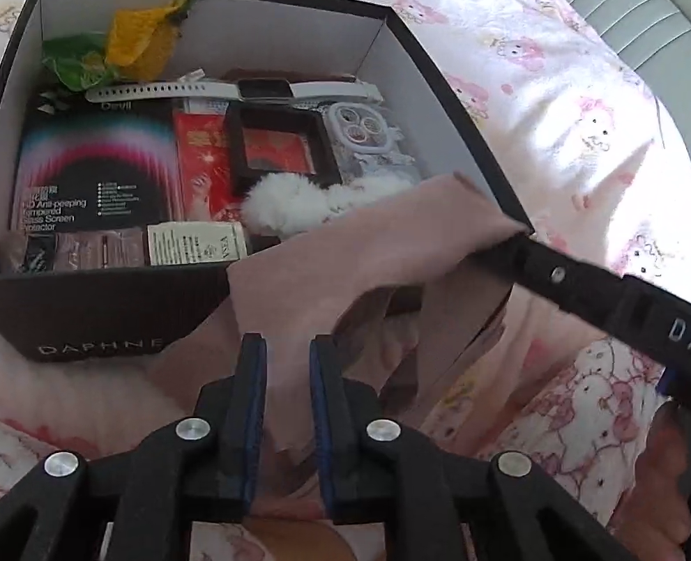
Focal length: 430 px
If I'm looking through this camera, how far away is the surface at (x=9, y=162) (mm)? About 179 millimetres.
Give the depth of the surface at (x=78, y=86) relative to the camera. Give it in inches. About 8.5 inches.
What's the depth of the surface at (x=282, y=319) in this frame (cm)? About 14.8 centimetres.
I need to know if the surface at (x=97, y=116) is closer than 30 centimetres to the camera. Yep.
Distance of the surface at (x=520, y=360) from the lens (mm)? About 331 millimetres.
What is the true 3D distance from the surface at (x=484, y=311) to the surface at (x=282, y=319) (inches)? About 3.3 inches.
